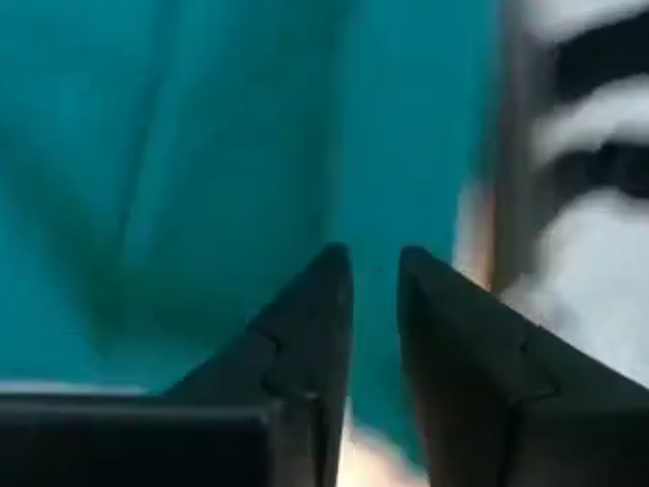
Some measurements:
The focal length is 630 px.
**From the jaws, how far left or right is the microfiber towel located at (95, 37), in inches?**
3.4 in to the left

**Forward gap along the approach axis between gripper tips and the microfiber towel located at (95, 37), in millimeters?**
roughly 121 mm

